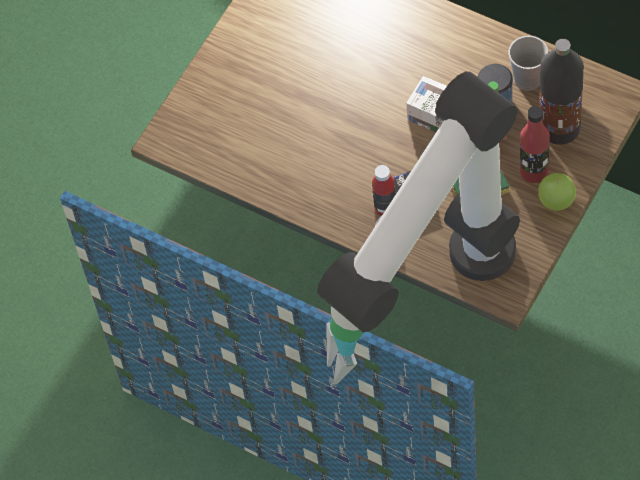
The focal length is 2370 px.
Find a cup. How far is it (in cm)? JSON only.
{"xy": [527, 61], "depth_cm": 507.0}
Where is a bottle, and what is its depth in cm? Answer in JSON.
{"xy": [382, 189], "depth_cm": 484.7}
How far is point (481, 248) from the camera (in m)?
4.724
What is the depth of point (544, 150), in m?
4.850
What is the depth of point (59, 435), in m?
5.608
